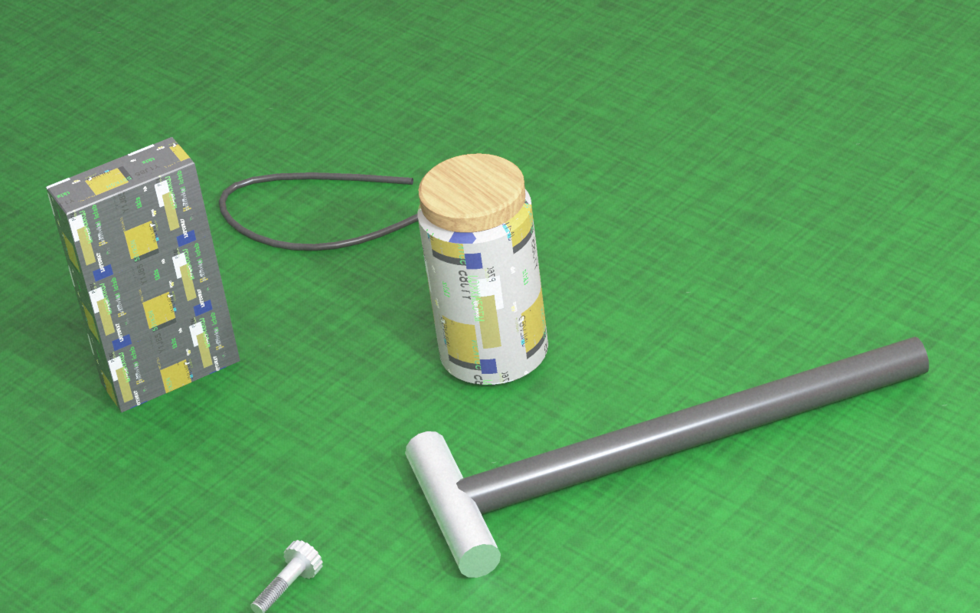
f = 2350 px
(1) what depth is the jar seen at 482,269 at
Use a full sentence.
Solution: The camera is separated from the jar seen at 482,269 by 1.49 m.
(2) What's the depth to the hammer seen at 635,445? Use a full sentence.
Solution: From where the picture was taken, the hammer seen at 635,445 is about 1.47 m away.
(3) What's the depth of the bolt seen at 296,566 in this frame? Use a full sentence.
Solution: The distance from the camera to the bolt seen at 296,566 comes out to 1.43 m.
